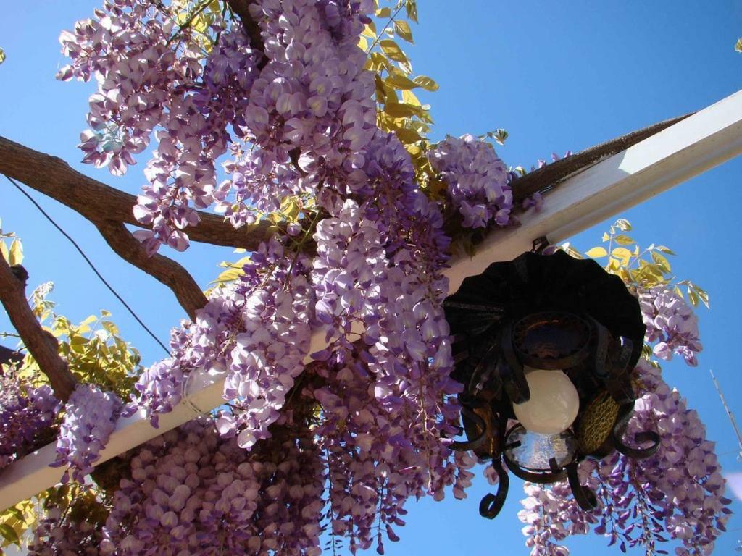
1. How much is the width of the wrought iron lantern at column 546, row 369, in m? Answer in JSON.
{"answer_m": 0.30}
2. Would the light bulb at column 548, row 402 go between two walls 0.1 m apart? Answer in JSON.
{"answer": true}
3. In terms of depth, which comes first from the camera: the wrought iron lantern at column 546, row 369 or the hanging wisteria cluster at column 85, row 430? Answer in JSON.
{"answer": "wrought iron lantern"}
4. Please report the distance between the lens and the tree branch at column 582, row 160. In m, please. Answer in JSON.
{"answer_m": 1.63}
